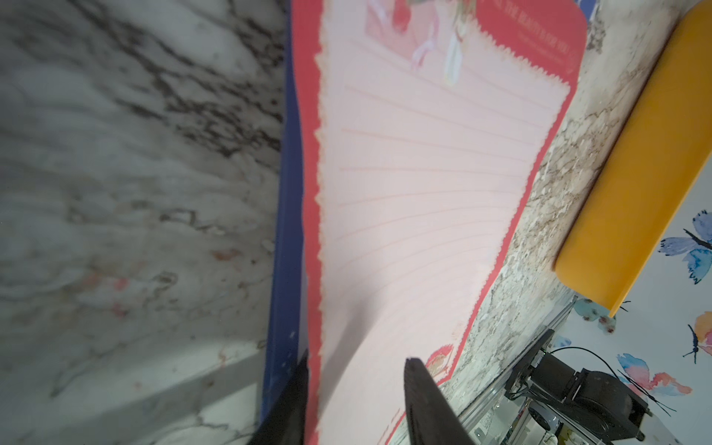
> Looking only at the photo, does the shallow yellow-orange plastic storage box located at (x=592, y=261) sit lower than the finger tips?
no
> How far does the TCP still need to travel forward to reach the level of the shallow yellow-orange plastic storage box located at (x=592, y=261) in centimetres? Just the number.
18.0
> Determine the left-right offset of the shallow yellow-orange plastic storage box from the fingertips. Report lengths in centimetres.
27.2 to the right
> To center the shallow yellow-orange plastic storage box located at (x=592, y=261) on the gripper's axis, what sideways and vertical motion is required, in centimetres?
27.2 to the right, 7.7 down
